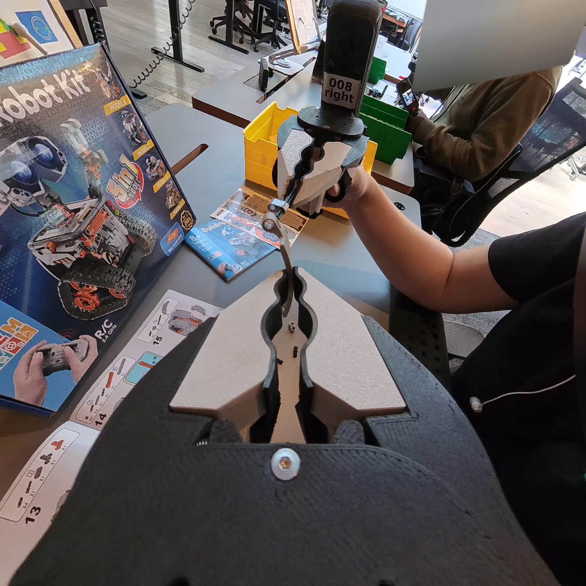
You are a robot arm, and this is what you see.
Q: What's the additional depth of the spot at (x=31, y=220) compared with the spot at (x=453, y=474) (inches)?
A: Around 6.3 inches
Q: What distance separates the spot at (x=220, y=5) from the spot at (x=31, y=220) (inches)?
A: Around 251.5 inches
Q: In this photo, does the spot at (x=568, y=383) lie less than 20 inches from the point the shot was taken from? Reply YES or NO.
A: YES
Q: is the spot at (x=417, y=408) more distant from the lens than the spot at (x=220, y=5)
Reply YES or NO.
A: NO
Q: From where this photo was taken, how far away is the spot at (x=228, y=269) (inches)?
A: Around 16.1 inches
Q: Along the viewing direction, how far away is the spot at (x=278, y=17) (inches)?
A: Around 133.2 inches
